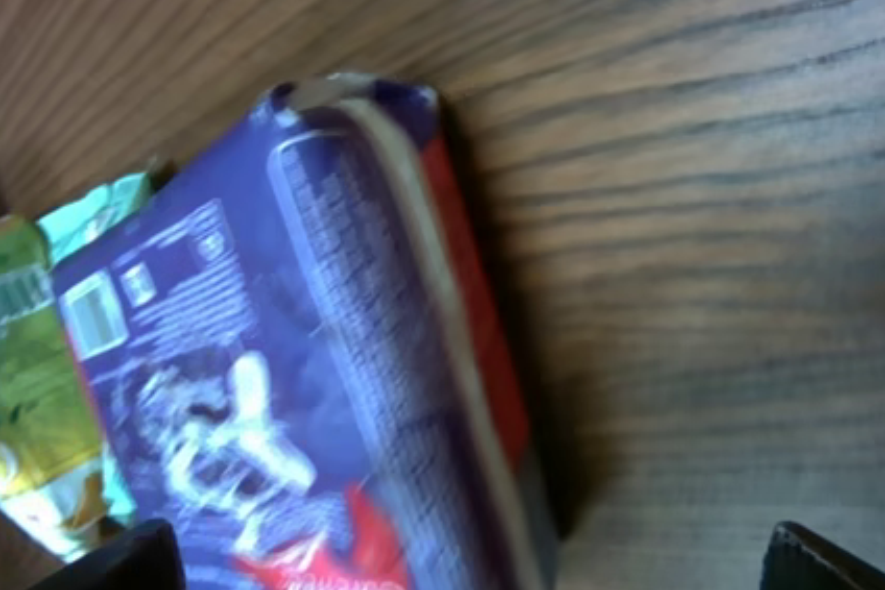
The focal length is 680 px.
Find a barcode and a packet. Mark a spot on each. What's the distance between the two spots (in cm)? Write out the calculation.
Barcode: at (90, 307), depth ~ 17.6 cm
Packet: at (276, 305), depth ~ 13.0 cm
Offset across the image ~ 6.2 cm
Depth offset = 17.6 - 13.0 = 4.6 cm
Straight-line distance = sqrt(offset across the image**2 + depth offset**2) = sqrt(6.2**2 + 4.6**2) = 7.7 cm
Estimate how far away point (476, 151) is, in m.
0.160
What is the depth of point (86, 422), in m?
0.282
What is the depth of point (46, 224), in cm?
27.2
